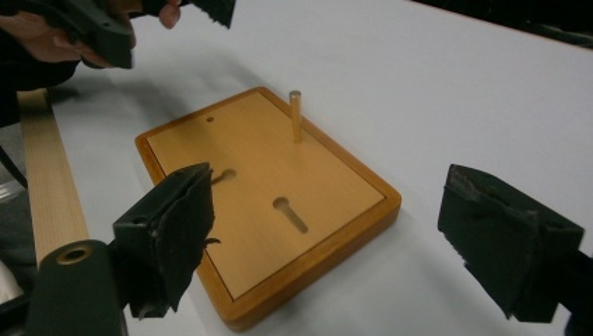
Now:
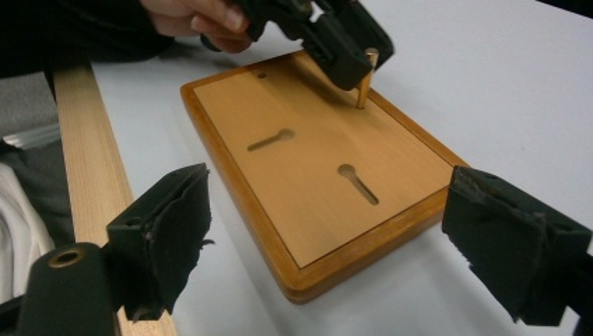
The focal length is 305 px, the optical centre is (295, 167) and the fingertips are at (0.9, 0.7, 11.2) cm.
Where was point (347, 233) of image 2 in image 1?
[278, 262]
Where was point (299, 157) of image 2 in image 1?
[239, 195]
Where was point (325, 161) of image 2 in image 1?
[262, 196]
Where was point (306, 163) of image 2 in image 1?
[245, 199]
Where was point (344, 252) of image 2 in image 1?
[274, 281]
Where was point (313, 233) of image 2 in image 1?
[247, 265]
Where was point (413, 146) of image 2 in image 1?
[343, 173]
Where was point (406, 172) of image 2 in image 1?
[334, 199]
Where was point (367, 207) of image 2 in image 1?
[297, 236]
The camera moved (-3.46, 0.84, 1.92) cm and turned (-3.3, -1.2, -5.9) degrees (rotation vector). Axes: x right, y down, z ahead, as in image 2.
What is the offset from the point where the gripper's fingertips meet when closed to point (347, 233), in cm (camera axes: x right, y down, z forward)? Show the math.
Same point in image 1: (278, 262)
Lens distortion: small
Without the rotation = (278, 262) rotated by (3.3, 1.2, 5.9) degrees = (276, 241)
Parallax in x = 276 - 347 = -71 px
Pixels from centre = 276 - 295 = -19 px
Depth = (focal length * move right - pixels from centre * move ahead) / parallax = (305 * (-3.46) - (-19) * 1.92) / (-71) = (-1055.3 - (-36.48)) / (-71) = -1018.82 / (-71) = 14.3 cm
Right of the camera = (x - centre x) * depth / focal length = (347 - 295) * 14.3 / 305 = 2.4 cm
Down from the camera = (y - centre y) * depth / focal length = (233 - 167) * 14.3 / 305 = 3.1 cm
From the fingertips = (right, down, depth) - fingertips = (2.4, 3.1, 14.3) - (0.9, 0.7, 11.2) = (1.5, 2.4, 3.1) cm
Between the fingers? no
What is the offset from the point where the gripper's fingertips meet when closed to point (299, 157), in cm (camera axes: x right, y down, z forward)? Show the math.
Same point in image 1: (239, 195)
Lens distortion: small
Without the rotation = (239, 195) rotated by (3.3, 1.2, 5.9) degrees = (244, 172)
Parallax in x = 244 - 299 = -55 px
Pixels from centre = 244 - 295 = -51 px
Depth = (focal length * move right - pixels from centre * move ahead) / parallax = (305 * (-3.46) - (-51) * 1.92) / (-55) = (-1055.3 - (-97.92)) / (-55) = -957.38 / (-55) = 17.4 cm
Right of the camera = (x - centre x) * depth / focal length = (299 - 295) * 17.4 / 305 = 0.2 cm
Down from the camera = (y - centre y) * depth / focal length = (157 - 167) * 17.4 / 305 = -0.6 cm
From the fingertips = (right, down, depth) - fingertips = (0.2, -0.6, 17.4) - (0.9, 0.7, 11.2) = (-0.7, -1.3, 6.2) cm
Between the fingers? no
